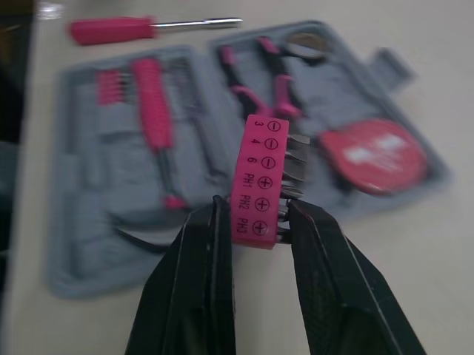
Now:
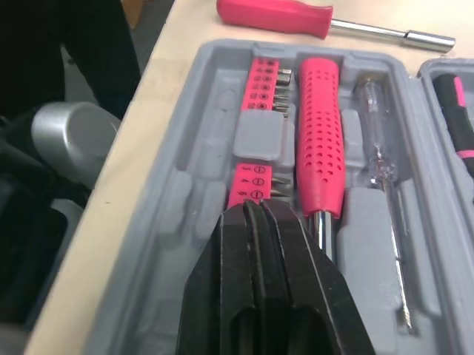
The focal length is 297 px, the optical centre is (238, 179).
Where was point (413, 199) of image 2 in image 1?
[210, 124]
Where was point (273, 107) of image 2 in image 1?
[119, 100]
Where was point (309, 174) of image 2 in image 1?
[150, 131]
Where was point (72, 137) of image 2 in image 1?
out of view
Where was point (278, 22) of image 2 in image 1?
[112, 39]
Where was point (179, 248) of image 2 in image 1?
[87, 196]
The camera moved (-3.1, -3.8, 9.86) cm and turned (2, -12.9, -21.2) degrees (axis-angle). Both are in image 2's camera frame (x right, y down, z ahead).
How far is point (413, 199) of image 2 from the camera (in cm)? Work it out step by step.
In image 1: (210, 124)
Lens distortion: small
Without the rotation = (210, 124) rotated by (-2, 12.9, 21.2) degrees = (296, 140)
Shift in x = 296 - 413 = -117 px
Pixels from centre = 296 - 238 = 58 px
Depth = (focal length · move right - pixels from centre · move ahead) / shift = (297 · (-3.1) - 58 · 9.86) / (-117) = (-920.7 - 571.88) / (-117) = -1492.58 / (-117) = 12.8 cm
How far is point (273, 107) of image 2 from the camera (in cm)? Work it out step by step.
In image 1: (119, 100)
Lens distortion: small
Without the rotation = (119, 100) rotated by (-2, 12.9, 21.2) degrees = (222, 91)
Shift in x = 222 - 273 = -51 px
Pixels from centre = 222 - 238 = -16 px
Depth = (focal length · move right - pixels from centre · move ahead) / shift = (297 · (-3.1) - (-16) · 9.86) / (-51) = (-920.7 - (-157.76)) / (-51) = -762.94 / (-51) = 15.0 cm
